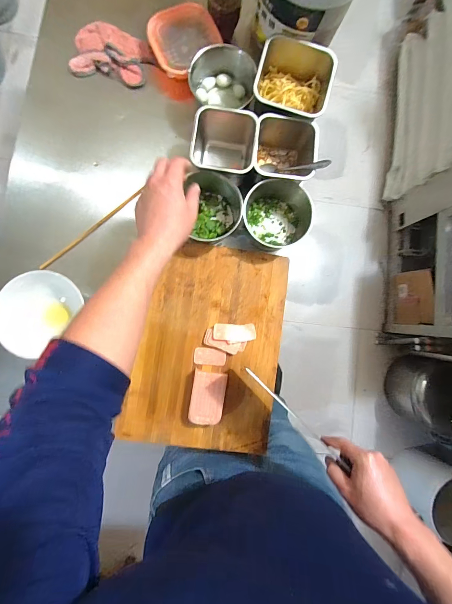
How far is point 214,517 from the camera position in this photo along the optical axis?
0.367 m

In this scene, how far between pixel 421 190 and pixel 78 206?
4.509 ft

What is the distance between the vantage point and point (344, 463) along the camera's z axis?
18.32 inches

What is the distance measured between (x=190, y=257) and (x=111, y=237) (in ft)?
0.553

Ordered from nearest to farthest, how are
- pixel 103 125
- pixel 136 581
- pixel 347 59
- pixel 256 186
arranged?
pixel 136 581 < pixel 256 186 < pixel 103 125 < pixel 347 59

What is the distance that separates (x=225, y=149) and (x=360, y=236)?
113.2 cm

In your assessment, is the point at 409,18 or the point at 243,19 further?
the point at 409,18

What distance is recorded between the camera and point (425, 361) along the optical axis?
133.1 cm

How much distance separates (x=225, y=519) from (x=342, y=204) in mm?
1516

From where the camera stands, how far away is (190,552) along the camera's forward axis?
297mm

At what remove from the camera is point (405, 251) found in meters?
1.466

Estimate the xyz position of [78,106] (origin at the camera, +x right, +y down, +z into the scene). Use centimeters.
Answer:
(-30.6, -40.5, 63.4)

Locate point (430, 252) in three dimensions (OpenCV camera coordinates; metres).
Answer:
(0.899, -0.217, 1.344)

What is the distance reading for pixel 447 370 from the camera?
121.1cm

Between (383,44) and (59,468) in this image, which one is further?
(383,44)

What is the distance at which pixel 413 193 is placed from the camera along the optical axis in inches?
53.76

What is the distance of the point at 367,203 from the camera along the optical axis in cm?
152.3

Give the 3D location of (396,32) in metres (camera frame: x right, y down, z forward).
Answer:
(0.855, -1.352, 1.530)

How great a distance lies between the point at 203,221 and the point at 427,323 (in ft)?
3.611

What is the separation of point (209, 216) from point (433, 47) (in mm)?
1419

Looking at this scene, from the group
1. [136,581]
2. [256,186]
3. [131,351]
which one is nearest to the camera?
[136,581]

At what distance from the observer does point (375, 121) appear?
5.050 feet
